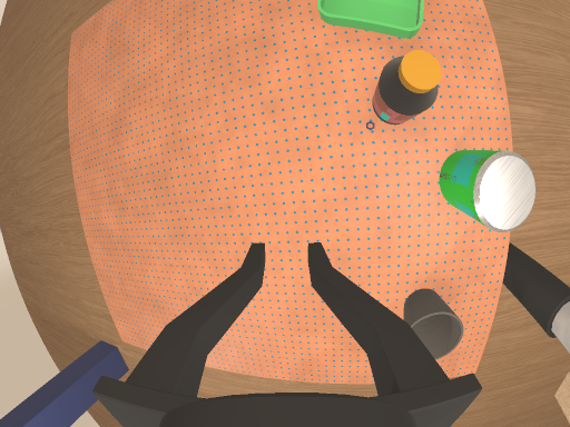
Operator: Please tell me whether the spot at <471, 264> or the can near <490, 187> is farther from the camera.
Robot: spot at <471, 264>
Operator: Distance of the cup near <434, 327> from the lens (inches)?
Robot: 11.8
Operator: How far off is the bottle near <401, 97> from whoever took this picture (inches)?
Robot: 7.0
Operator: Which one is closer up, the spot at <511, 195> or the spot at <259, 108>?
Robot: spot at <511, 195>
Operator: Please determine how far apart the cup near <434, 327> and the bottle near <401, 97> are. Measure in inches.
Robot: 11.8
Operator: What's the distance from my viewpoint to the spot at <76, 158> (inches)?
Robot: 17.2
